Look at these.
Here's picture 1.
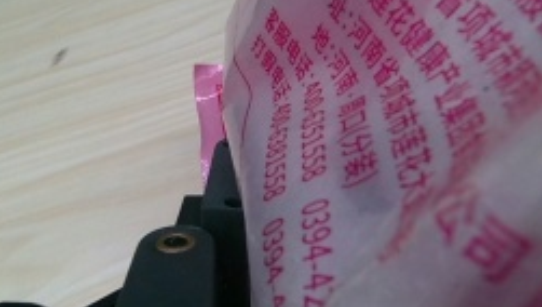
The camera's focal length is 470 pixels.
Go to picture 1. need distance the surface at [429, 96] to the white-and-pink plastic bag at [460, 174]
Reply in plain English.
About 1.3 cm apart.
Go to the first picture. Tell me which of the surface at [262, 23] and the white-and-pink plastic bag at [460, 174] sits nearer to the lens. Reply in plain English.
The white-and-pink plastic bag at [460, 174] is closer.
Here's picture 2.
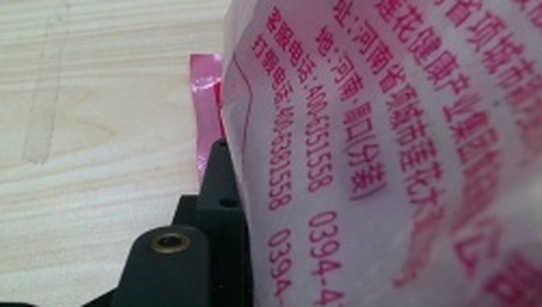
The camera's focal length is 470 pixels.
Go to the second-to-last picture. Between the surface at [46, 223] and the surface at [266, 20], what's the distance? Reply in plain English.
That's roughly 16.0 cm.
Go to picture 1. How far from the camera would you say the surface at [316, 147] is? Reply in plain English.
Somewhere near 7.6 cm.
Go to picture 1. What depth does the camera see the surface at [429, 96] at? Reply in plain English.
That's 6.5 cm.
